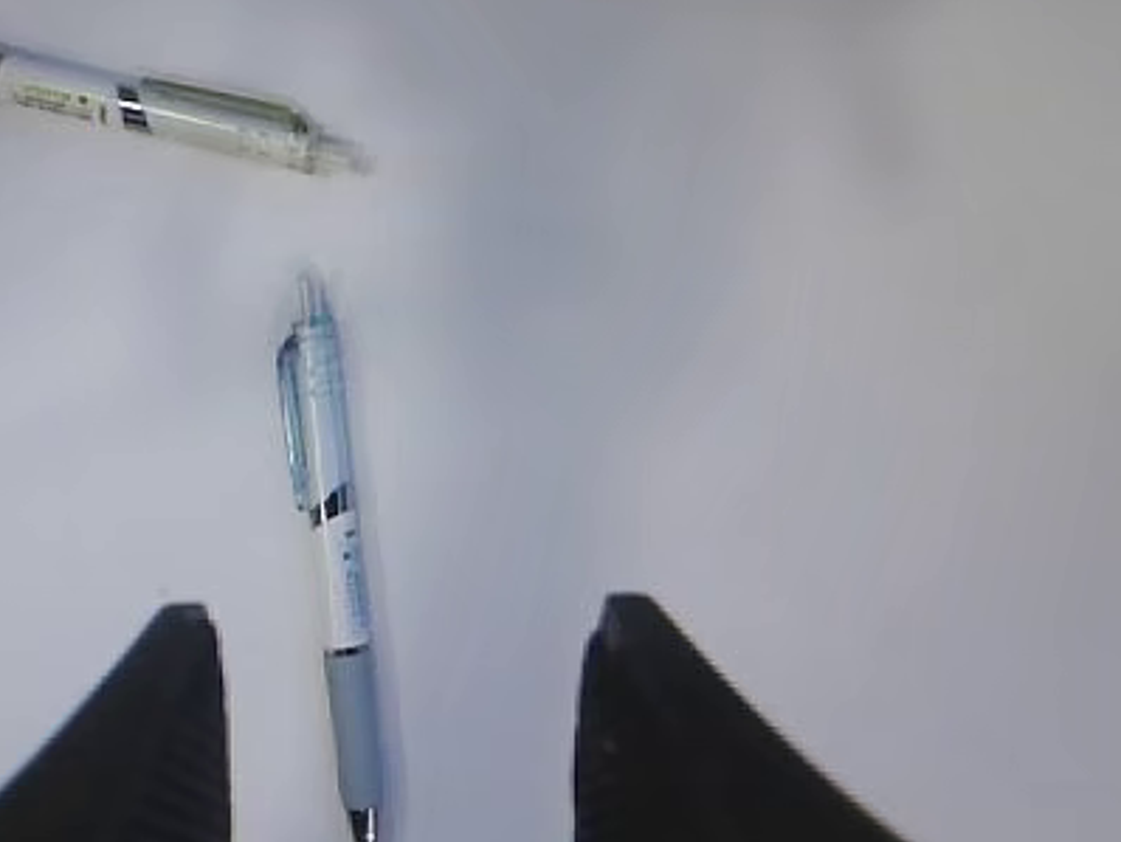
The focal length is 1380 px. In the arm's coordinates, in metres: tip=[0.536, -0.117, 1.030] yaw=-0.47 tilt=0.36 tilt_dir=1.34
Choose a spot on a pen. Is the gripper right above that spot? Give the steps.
Pen: at (308, 373)
Spot straight below the gripper: (458, 380)
Error right in the image ≈ -0.037 m
Error up in the image ≈ 0.002 m
Image right, in the arm's axes = (cos(yaw), sin(yaw)) = (cos(-0.47), sin(-0.47)) = (0.892, -0.453)
Image up, in the arm's axes = (-sin(yaw), cos(yaw)) = (0.453, 0.892)
Move = error right · image right + error up · image up = -0.037 · (0.892, -0.453) + 0.002 · (0.453, 0.892) = (-0.032, 0.019) m
New position = tip + move = (0.536, -0.117) + (-0.032, 0.019) = (0.504, -0.098) m
Distance to move = √((-0.032)² + 0.019²) = 0.037 m
Lined up (within 0.02 m)? 0.037 ≥ 0.02, so no
